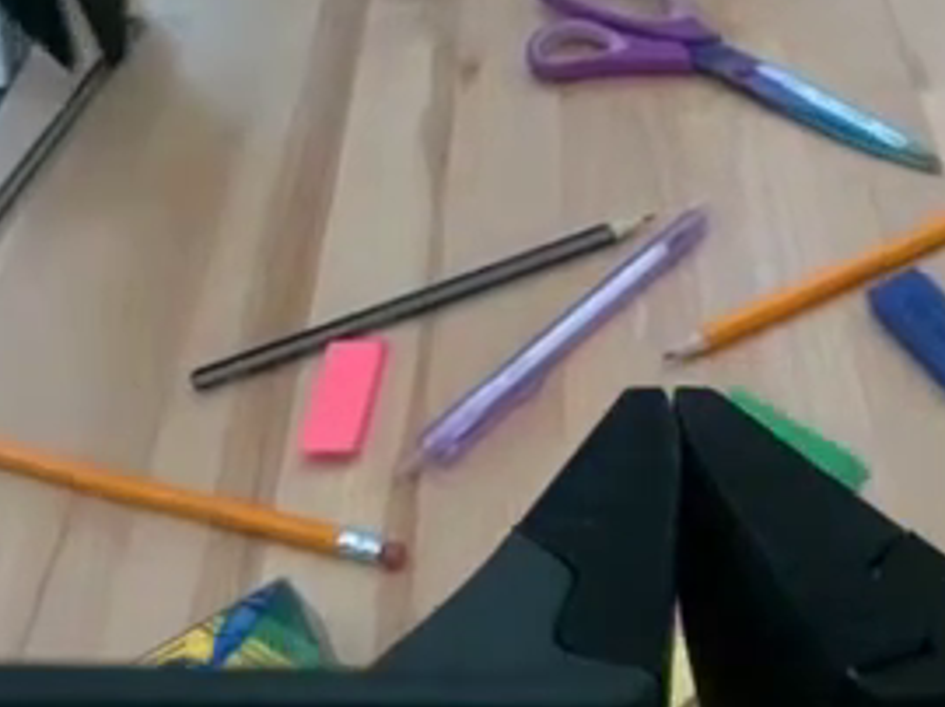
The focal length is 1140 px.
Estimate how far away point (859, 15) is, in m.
0.48
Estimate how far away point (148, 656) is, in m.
0.30
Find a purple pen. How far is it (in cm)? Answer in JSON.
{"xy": [460, 425], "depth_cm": 35.7}
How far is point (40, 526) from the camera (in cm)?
36.6
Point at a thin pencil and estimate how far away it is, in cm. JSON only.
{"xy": [351, 544], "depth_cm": 33.7}
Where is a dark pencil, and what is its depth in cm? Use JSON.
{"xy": [607, 232], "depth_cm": 41.0}
